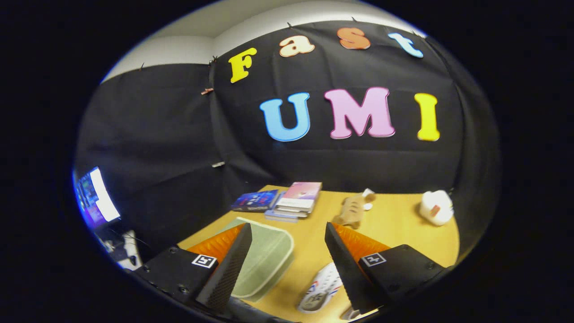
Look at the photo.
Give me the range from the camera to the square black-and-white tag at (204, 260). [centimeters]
6.0
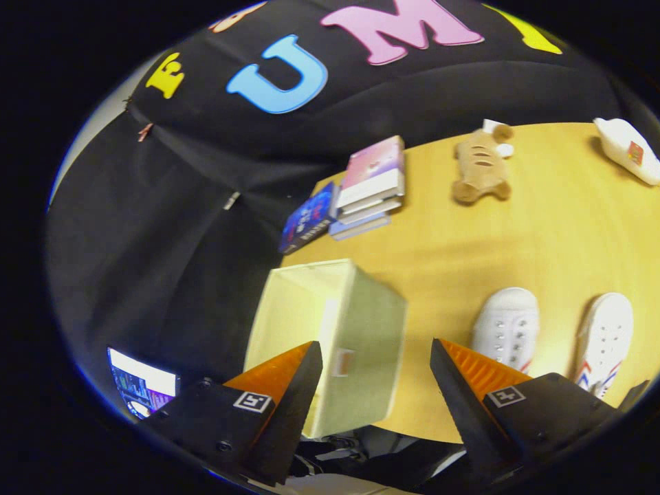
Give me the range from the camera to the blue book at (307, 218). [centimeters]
71.0
